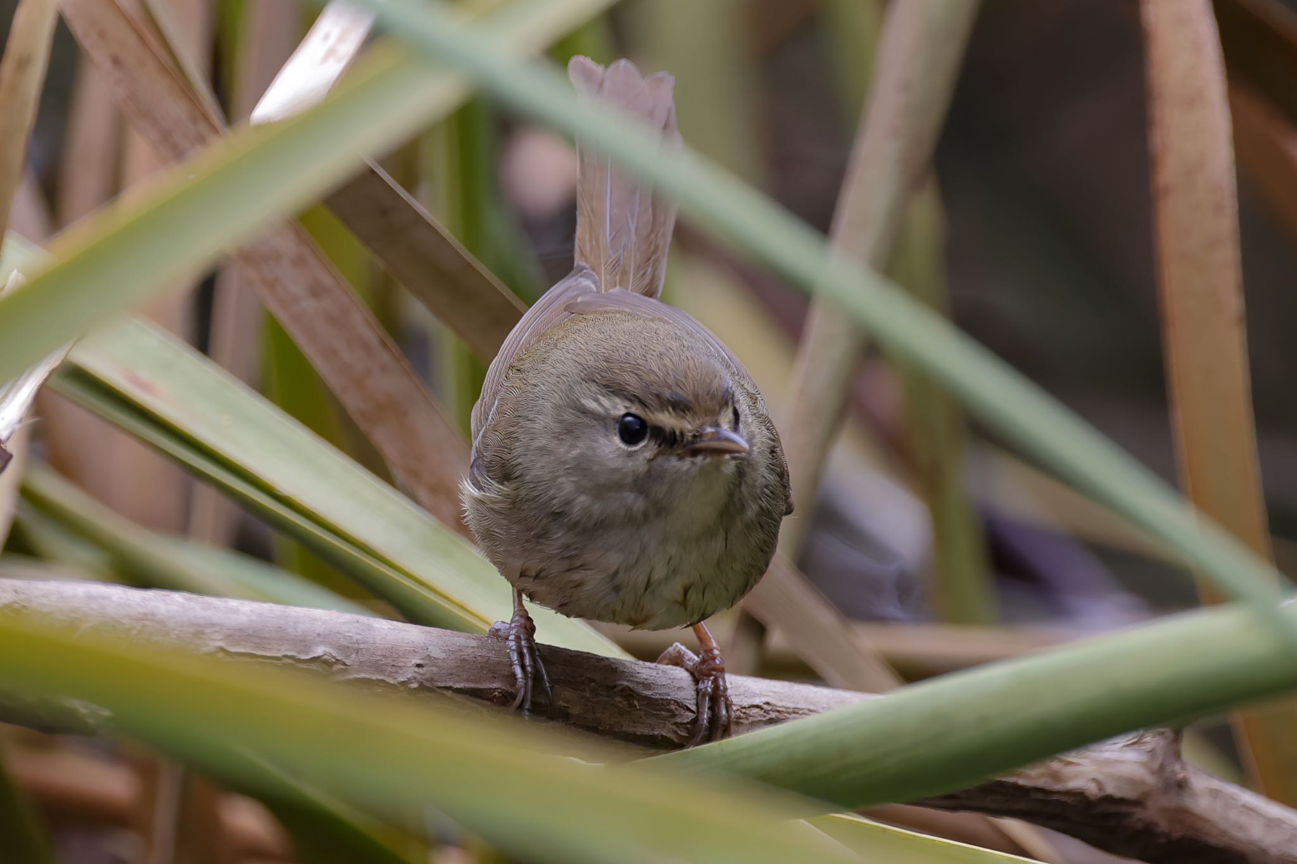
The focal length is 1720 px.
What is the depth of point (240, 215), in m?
0.19
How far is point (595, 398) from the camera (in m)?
0.29
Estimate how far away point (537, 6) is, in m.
0.21
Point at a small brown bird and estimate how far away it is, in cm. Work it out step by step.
Position in the image: (623, 431)
Edges: (602, 68), (695, 742)
Apparent span = √((695 − 602)² + (742 − 68)²) = 680 px
Actual span ≈ 11.5 cm
Depth = focal length × actual span / apparent span = 1720 × 11.5 / 680 = 29.1 cm
